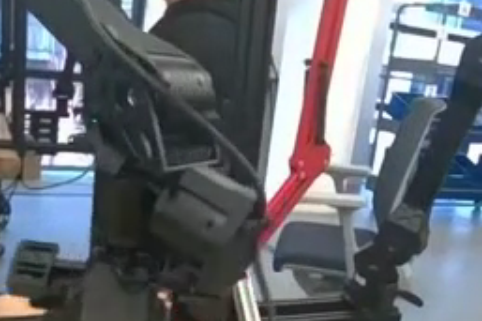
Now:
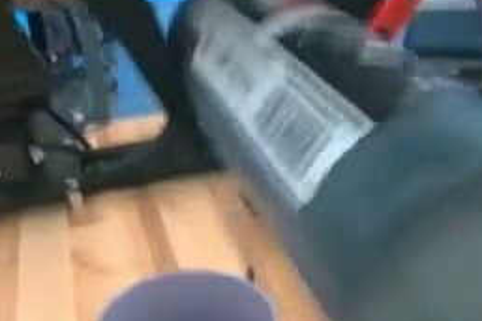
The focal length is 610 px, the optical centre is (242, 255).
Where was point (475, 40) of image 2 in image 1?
[336, 253]
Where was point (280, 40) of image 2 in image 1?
moved
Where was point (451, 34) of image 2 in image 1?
[316, 246]
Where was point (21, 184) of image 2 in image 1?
out of view
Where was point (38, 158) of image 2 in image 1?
out of view
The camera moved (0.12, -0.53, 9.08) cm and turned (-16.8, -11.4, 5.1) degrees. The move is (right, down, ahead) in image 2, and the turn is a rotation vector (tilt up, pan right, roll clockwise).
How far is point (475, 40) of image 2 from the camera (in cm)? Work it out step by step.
In image 1: (336, 253)
Lens distortion: small
Without the rotation = (336, 253) rotated by (16.8, 11.4, -5.1) degrees = (466, 48)
Parallax in x = 466 - 475 = -9 px, too small to triangulate
Estimated depth ≈ 193.1 cm
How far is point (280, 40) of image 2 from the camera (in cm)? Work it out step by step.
In image 1: it moved, so can't triangulate
Estimated depth ≈ 14.1 cm
